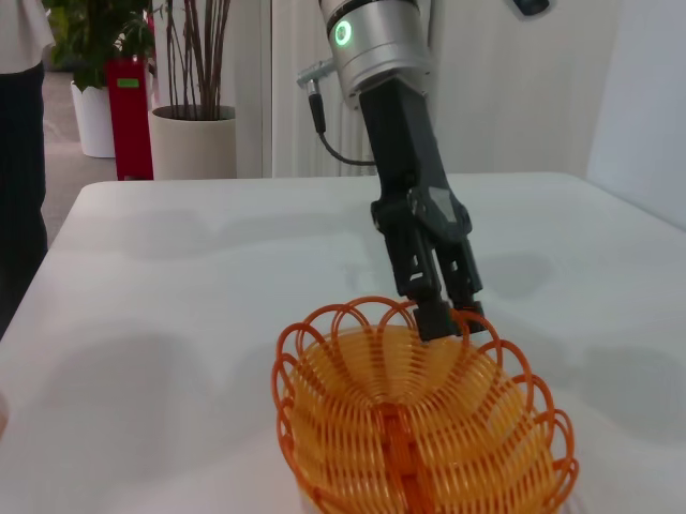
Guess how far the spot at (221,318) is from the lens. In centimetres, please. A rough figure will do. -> roughly 45 centimetres
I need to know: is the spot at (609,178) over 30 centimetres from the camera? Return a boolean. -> true
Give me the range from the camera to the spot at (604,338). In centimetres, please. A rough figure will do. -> roughly 44 centimetres
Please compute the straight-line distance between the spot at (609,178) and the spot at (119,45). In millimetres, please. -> roughly 3311 millimetres
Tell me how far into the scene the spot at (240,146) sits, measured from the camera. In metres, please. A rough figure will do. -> roughly 1.95 metres
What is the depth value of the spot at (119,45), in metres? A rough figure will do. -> roughly 3.52 metres
